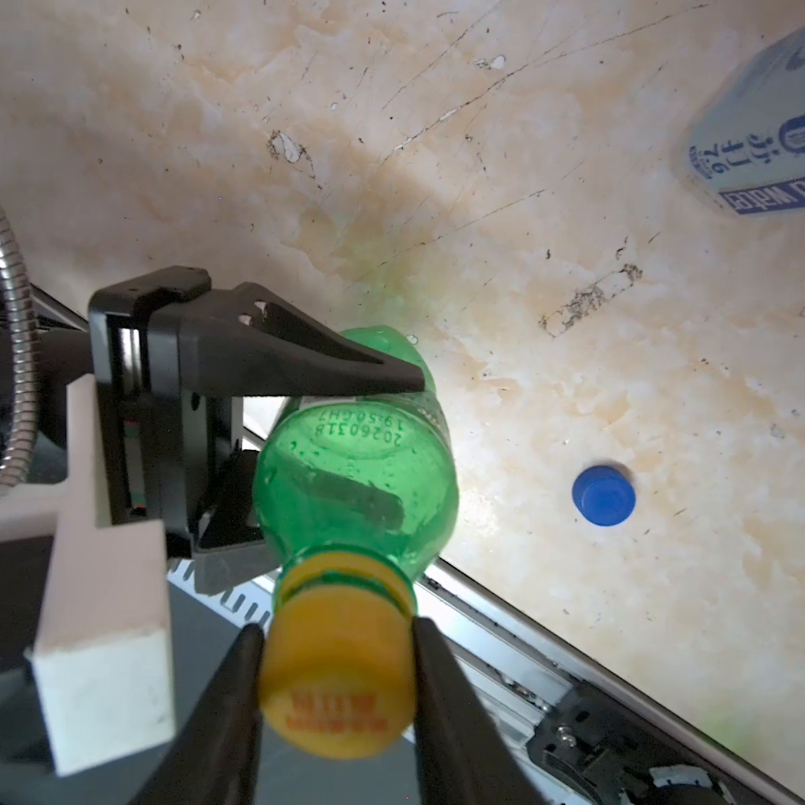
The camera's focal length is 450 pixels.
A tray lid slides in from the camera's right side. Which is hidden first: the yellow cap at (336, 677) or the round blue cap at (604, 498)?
the round blue cap
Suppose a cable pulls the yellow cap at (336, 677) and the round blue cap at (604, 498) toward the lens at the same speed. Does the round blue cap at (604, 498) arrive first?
no
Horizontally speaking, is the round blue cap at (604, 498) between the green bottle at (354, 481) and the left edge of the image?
no
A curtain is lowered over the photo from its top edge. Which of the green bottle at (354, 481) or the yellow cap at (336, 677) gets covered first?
the green bottle
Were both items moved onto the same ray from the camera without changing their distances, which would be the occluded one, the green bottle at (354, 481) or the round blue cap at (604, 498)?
the round blue cap
